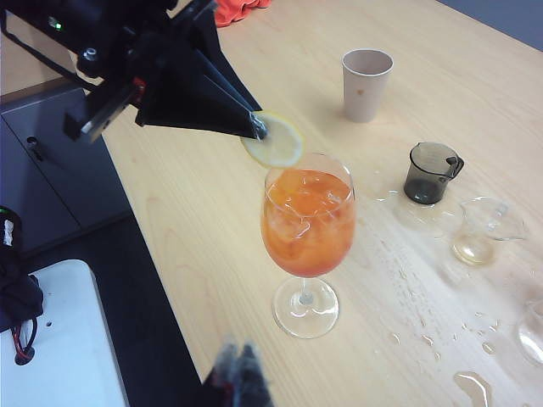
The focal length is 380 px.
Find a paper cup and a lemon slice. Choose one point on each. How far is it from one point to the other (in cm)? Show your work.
Paper cup: at (366, 65), depth ~ 60.8 cm
Lemon slice: at (280, 150), depth ~ 27.0 cm
Gap across the image ~ 22.6 cm
Depth gap = 60.8 - 27.0 = 33.8 cm
Total distance = sqrt(gap across the image**2 + depth gap**2) = sqrt(22.6**2 + 33.8**2) = 40.7 cm
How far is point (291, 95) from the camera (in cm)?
68.7
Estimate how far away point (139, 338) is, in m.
1.259
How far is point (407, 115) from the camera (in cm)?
63.3
